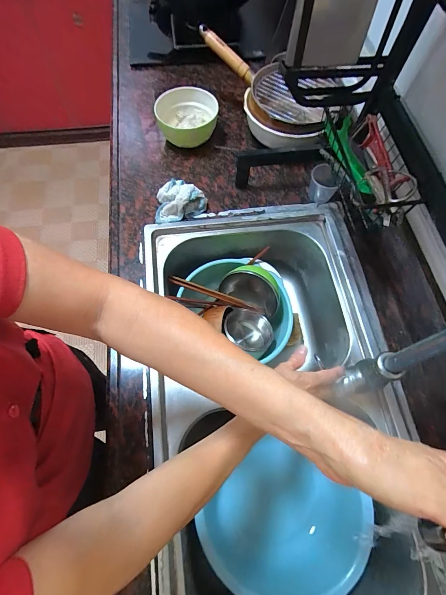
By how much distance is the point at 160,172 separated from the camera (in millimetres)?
714

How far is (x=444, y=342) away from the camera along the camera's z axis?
305 millimetres

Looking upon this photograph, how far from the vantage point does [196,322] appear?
0.811 ft

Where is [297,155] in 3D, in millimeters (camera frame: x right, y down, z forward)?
(161, -312, 660)

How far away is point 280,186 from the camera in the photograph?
70.6 cm

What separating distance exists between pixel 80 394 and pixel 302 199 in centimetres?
62.7

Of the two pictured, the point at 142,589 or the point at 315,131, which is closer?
the point at 142,589

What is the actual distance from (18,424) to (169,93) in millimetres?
818

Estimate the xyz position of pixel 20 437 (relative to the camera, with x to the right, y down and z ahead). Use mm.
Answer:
(-206, 143, 264)

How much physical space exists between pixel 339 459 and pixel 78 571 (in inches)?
8.52

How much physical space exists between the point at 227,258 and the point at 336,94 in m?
0.370

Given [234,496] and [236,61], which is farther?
[236,61]

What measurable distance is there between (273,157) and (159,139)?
0.313 metres

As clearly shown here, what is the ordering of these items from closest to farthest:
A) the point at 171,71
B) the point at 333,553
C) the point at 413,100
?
the point at 333,553, the point at 413,100, the point at 171,71

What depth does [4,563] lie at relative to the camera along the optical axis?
17.3 centimetres

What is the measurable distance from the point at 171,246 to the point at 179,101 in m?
0.409

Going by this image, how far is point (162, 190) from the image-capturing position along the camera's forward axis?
656 millimetres

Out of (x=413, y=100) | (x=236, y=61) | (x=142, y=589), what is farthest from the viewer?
(x=236, y=61)

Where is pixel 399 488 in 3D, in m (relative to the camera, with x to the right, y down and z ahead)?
(0.101, 0.110, 0.160)

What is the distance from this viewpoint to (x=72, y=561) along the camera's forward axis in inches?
7.85

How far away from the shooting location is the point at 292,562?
50.0cm

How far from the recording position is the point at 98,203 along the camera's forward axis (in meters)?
1.723

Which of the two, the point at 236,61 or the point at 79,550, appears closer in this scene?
the point at 79,550
